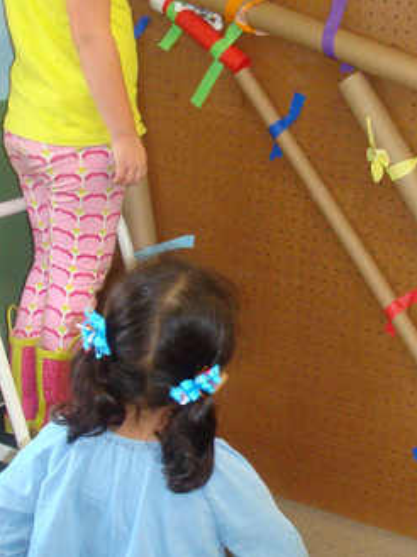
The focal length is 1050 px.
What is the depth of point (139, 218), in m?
2.439
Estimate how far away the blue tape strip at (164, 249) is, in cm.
215.0
